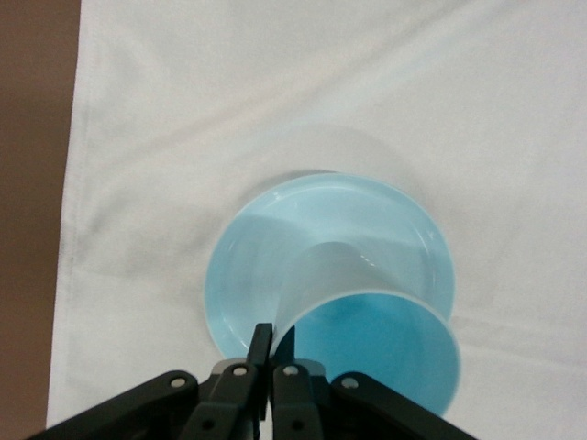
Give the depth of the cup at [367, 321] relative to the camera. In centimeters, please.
23 cm.
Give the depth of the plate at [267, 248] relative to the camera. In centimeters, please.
26 cm.
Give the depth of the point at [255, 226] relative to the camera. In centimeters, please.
26 cm.
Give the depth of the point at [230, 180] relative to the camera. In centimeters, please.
25 cm.
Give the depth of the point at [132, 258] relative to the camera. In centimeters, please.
27 cm.
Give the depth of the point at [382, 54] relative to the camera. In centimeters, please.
24 cm.
